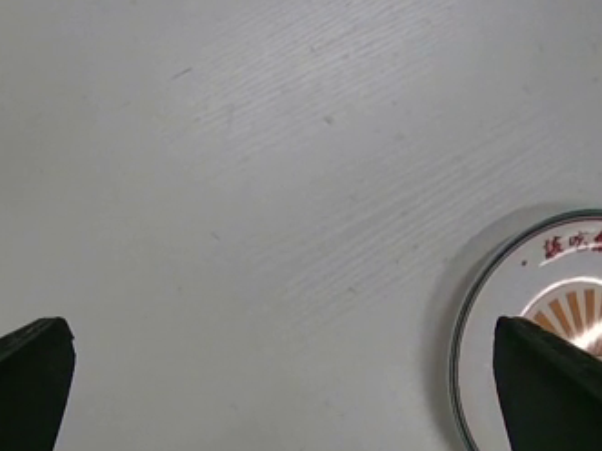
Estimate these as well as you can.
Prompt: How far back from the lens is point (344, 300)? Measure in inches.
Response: 15.4 in

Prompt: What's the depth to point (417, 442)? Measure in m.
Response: 0.396 m

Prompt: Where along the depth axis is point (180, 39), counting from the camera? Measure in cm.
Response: 37.8 cm

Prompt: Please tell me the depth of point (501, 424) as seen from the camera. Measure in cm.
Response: 39.7 cm

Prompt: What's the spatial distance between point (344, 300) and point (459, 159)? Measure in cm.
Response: 10.4 cm

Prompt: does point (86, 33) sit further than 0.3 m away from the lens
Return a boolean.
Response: True

